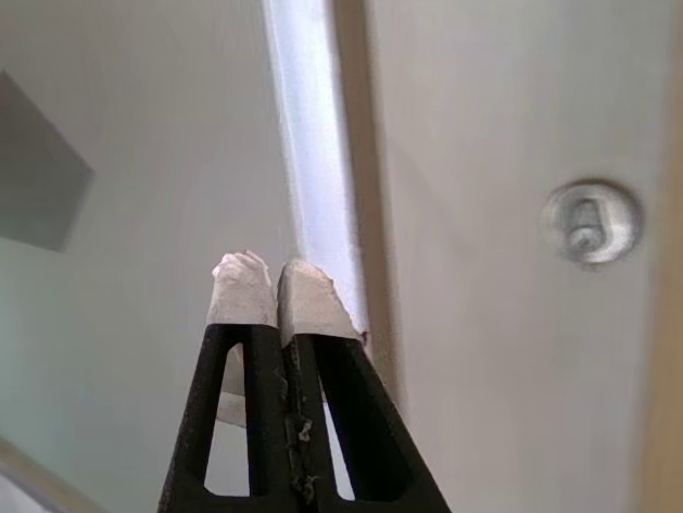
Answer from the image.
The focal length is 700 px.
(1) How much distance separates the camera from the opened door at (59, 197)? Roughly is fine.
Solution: Approximately 0.43 metres
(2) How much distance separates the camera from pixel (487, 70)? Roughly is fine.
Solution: Approximately 0.43 metres
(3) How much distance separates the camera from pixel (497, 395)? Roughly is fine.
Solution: Approximately 0.52 metres
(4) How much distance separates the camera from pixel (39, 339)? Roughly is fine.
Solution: Approximately 0.53 metres
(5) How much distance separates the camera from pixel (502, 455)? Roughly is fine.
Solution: Approximately 0.54 metres
